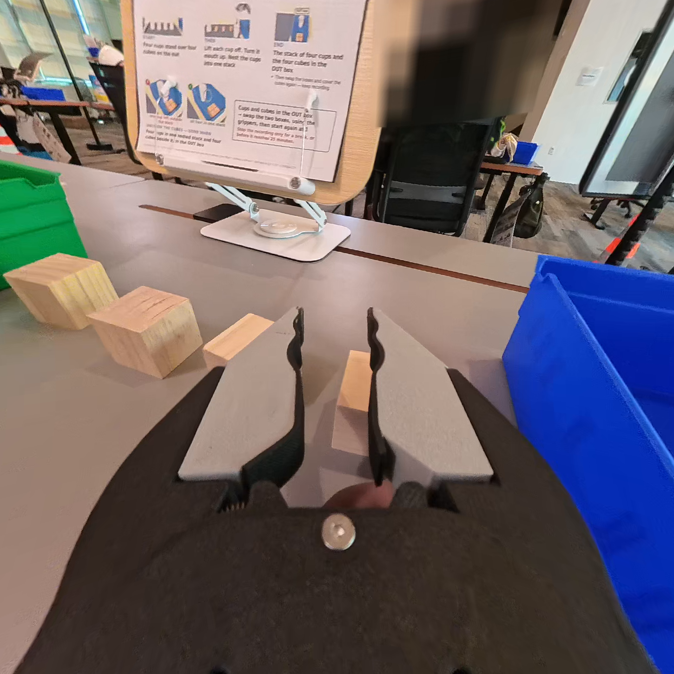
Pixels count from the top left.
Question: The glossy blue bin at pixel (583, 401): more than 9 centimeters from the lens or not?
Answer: Yes.

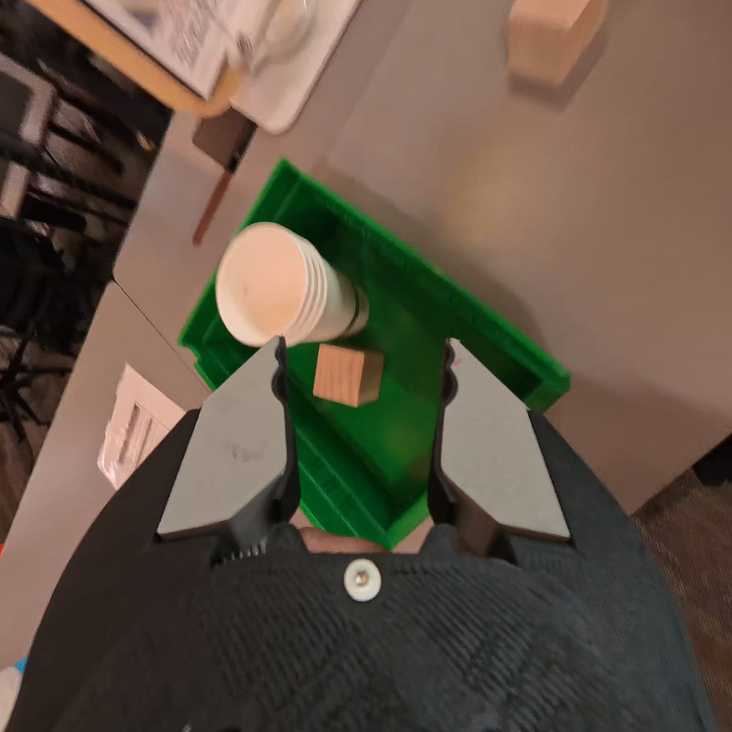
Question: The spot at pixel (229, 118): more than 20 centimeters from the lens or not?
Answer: Yes.

